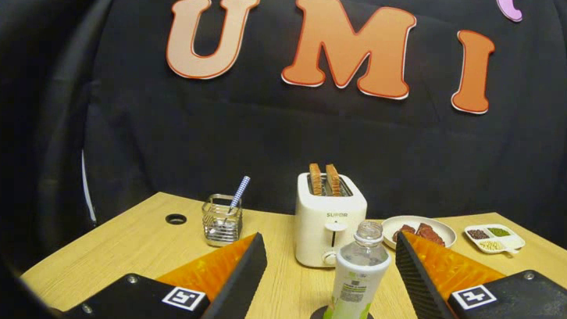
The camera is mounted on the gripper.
camera range to the bottle at (357, 288): 21.6 centimetres
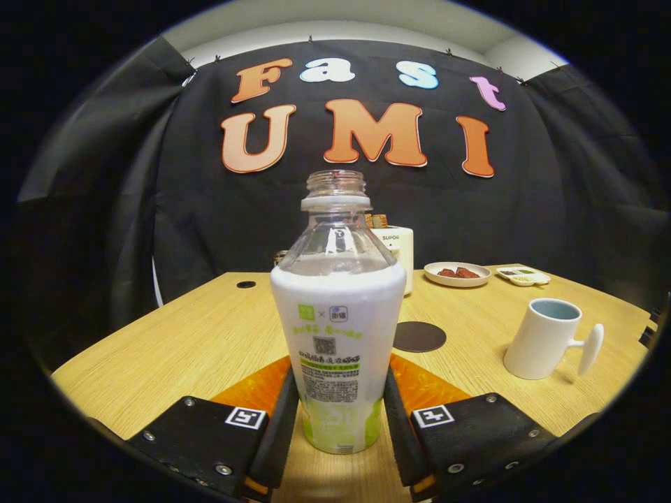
camera range to the small rectangular dish at (523, 276): 46.8 centimetres
